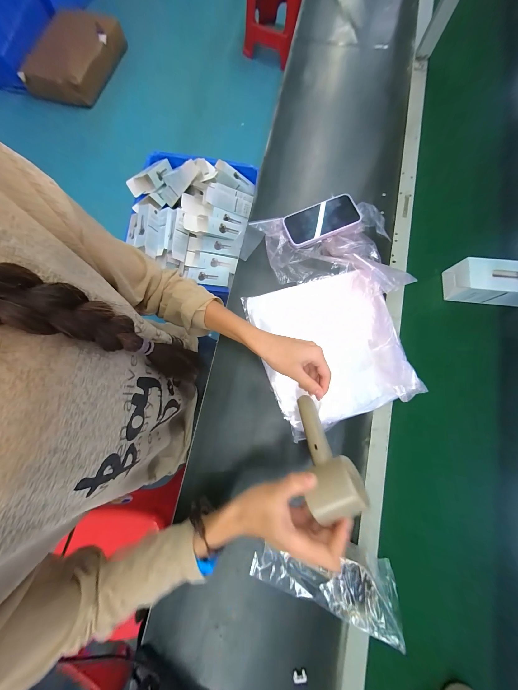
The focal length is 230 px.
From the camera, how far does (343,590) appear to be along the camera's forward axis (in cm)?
30.6

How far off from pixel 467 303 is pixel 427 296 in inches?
2.62

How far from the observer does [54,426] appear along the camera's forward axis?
0.609 ft

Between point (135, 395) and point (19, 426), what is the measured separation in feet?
0.36

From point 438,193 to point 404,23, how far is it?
3.139 feet

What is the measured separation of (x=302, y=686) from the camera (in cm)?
32.8

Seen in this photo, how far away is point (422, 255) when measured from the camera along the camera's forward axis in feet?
5.33

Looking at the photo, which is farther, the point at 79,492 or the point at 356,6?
the point at 356,6

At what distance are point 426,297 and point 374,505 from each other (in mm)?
403

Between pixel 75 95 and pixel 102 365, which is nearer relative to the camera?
pixel 102 365

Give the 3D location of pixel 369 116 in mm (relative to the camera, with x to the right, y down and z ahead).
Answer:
(274, -564, 563)

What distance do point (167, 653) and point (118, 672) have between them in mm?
974

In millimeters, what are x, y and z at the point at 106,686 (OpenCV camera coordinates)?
(-552, 1234, 823)

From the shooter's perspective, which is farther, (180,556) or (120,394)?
(180,556)

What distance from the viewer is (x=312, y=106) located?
0.56 meters

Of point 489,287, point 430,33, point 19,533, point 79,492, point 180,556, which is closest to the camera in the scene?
point 19,533

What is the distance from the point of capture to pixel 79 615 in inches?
9.87

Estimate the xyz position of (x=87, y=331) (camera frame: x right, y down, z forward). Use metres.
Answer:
(-0.152, -0.012, 0.201)

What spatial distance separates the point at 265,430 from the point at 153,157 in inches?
46.15

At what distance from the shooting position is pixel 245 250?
1.553ft

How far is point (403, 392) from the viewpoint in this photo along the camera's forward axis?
1.206ft

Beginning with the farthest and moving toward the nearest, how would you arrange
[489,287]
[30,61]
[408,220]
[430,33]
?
[30,61] → [430,33] → [408,220] → [489,287]

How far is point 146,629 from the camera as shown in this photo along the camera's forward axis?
36.9cm
